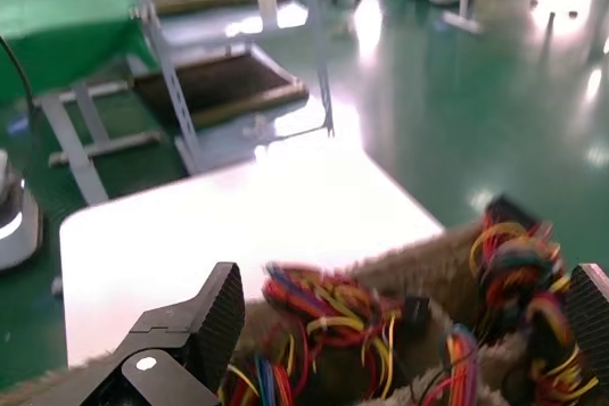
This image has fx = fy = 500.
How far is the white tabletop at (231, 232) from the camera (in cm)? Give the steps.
Physical size: about 57.6 cm
Opposite edges: (64, 293), (388, 176)
Size in pixels = sqrt((388 - 64)^2 + (293 - 176)^2) = 344 px
Distance = focal length * physical size / size in pixels = 500 * 57.6 / 344 = 83.7 cm
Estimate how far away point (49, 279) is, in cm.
172.4
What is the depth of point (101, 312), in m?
0.726
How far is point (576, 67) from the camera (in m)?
2.908
